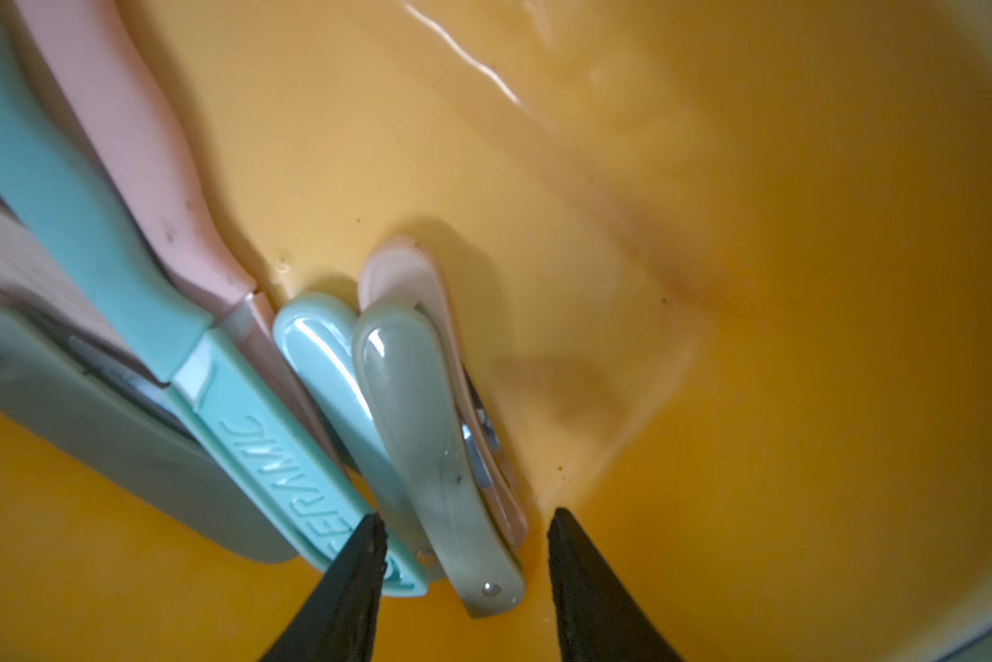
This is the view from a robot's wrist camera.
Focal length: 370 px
how far should the hand go to the side and up or down to be in front of the teal sheathed knife at pixel (81, 188) Translate 8.5cm left and 7.7cm up.
How far must you still advance to be level with the folded grey-green fruit knife at pixel (429, 437)? Roughly 0.9cm.
Depth reading at the teal sheathed knife at pixel (81, 188)? The camera is 8.2cm from the teal sheathed knife at pixel (81, 188).
State the lateral offset of the folded grey-green fruit knife at pixel (429, 437) with respect to the gripper tips. From here, 0.9cm left.
Up or down, in the image from the gripper's camera, to point the fingers at the folded grey-green fruit knife at pixel (429, 437)? Direction: up.
